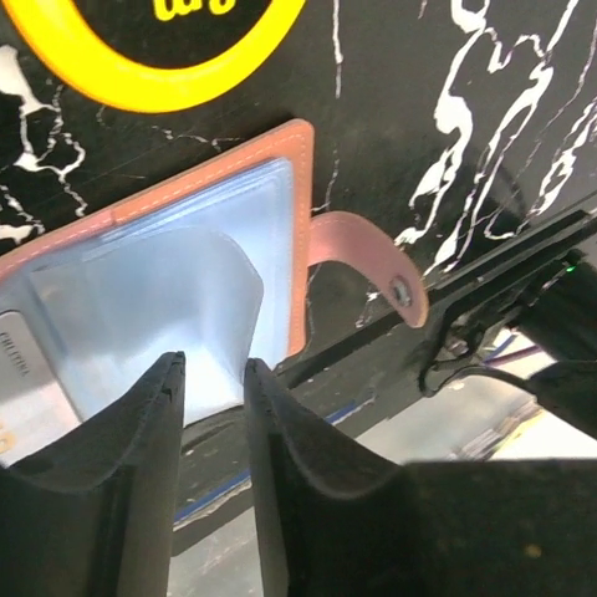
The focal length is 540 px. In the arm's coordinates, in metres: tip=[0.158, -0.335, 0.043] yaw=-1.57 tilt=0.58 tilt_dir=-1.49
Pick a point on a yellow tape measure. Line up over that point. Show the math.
Yellow tape measure: at (153, 55)
Where the gripper would land: (177, 326)
Offset right in the picture ~ -0.008 m
Offset up in the picture ~ 0.086 m
Picture right, in the arm's axes = (cos(yaw), sin(yaw)) = (cos(-1.57), sin(-1.57)) = (0.001, -1.000)
Picture up, in the arm's axes = (-sin(yaw), cos(yaw)) = (1.000, 0.001)
Move = offset right * picture right + offset up * picture up = -0.008 * (0.001, -1.000) + 0.086 * (1.000, 0.001) = (0.086, 0.008) m
New position = tip + move = (0.158, -0.335) + (0.086, 0.008) = (0.244, -0.327) m
Distance to move = sqrt(0.086**2 + 0.008**2) = 0.086 m
Lined up already (within 0.02 m)? 0.086 >= 0.02, so no
